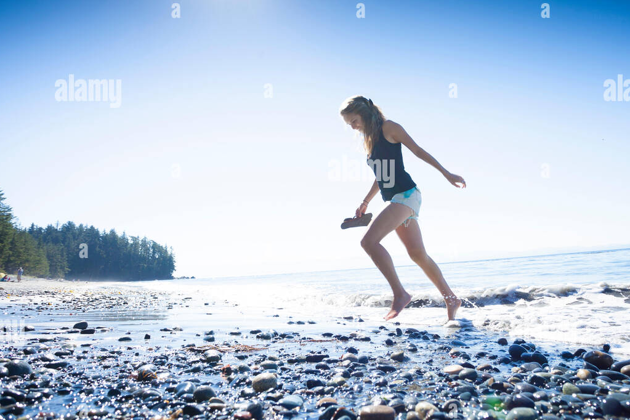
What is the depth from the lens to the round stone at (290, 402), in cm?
219.7
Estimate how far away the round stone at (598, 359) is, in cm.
294.5
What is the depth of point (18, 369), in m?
2.849
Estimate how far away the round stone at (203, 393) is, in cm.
227.7
